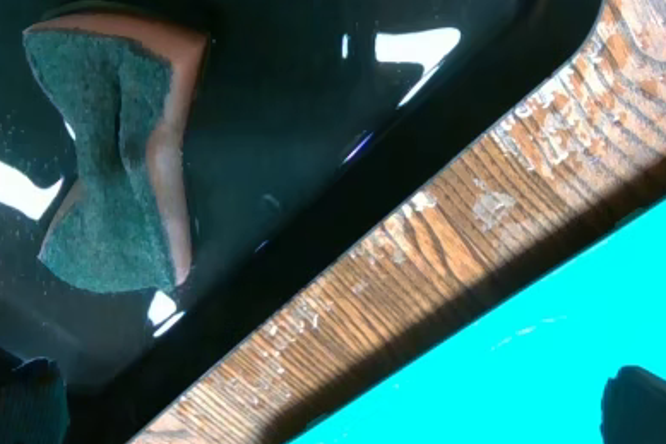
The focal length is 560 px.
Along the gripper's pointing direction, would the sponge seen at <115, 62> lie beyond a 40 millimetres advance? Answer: yes
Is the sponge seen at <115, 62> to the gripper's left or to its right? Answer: left
